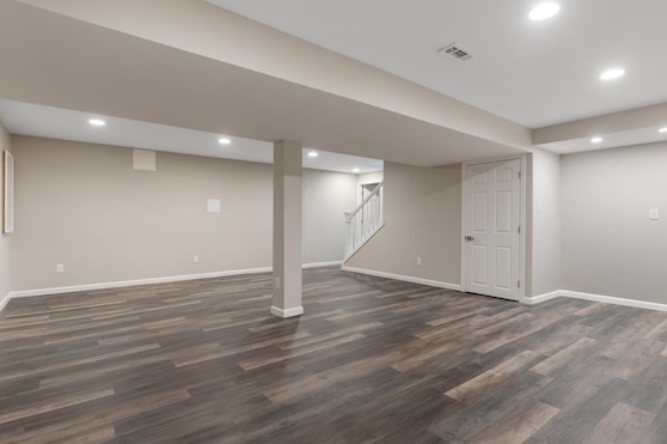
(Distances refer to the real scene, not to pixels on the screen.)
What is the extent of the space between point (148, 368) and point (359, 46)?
315 cm

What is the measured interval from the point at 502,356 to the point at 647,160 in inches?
157

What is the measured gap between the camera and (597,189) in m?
5.31

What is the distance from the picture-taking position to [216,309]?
15.7 ft

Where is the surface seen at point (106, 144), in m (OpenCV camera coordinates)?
(-4.03, -1.38, 6.25)

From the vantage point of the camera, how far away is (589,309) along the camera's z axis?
4.80 meters

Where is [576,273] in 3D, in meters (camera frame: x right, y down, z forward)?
(3.95, 0.84, 5.52)

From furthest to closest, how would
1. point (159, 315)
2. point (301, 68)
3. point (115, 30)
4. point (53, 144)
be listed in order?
point (53, 144), point (159, 315), point (301, 68), point (115, 30)

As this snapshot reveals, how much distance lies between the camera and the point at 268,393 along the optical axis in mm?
2463

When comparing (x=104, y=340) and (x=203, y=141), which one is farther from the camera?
(x=203, y=141)

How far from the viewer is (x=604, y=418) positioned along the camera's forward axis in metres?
2.14

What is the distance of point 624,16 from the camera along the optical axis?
91.4 inches

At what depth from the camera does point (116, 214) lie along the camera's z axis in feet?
21.0

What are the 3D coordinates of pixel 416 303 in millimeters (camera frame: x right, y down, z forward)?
(1258, 1233, 5158)

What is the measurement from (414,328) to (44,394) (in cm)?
336

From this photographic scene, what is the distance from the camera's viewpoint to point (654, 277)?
476 cm

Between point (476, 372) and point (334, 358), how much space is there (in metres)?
1.21

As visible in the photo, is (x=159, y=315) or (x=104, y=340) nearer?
(x=104, y=340)

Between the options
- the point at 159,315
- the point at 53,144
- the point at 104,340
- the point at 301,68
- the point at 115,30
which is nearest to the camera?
the point at 115,30

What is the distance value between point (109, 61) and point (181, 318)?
3.09 metres

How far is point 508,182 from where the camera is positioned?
5.43 m

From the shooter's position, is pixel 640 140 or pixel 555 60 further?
pixel 640 140

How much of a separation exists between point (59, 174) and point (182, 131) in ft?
8.34
